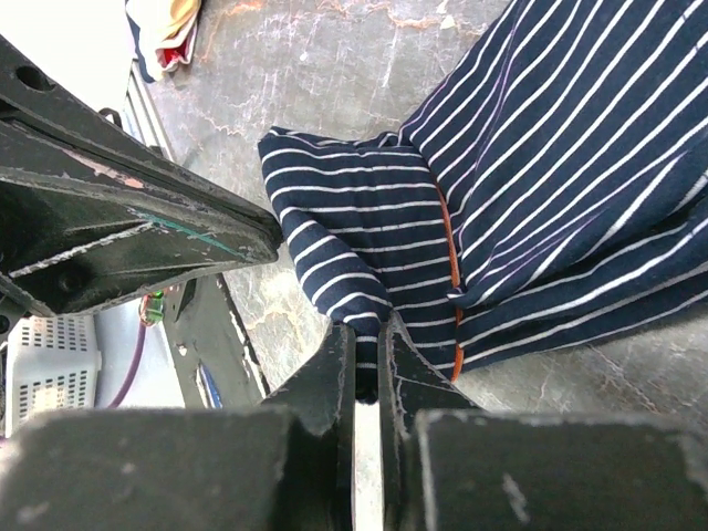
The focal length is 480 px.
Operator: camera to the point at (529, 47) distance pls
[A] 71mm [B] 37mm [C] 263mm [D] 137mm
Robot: [D]
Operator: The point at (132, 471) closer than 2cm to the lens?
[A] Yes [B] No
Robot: [B]
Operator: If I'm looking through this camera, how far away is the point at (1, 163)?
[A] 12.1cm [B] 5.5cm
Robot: [A]
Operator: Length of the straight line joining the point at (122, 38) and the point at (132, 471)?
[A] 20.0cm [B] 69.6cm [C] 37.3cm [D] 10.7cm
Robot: [B]
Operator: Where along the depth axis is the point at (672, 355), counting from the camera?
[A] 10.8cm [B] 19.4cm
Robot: [A]
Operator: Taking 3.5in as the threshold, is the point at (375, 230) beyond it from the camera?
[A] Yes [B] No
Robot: [A]
